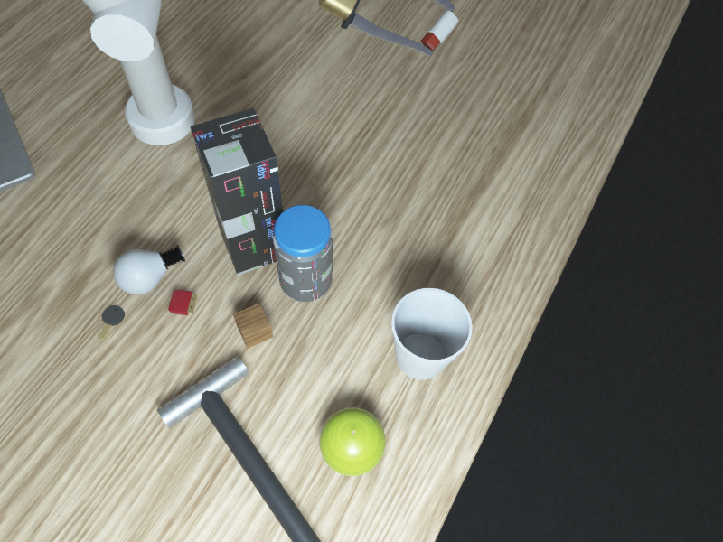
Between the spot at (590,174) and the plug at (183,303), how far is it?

It's about 613 millimeters.

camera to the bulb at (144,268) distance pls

Roughly 797 millimeters from the viewpoint.

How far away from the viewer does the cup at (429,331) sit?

818 millimeters from the camera.

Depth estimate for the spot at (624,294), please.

1804 millimeters or so.

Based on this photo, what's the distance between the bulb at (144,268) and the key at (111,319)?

I get 82 millimeters.

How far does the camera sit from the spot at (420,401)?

I'd say 787 millimeters.

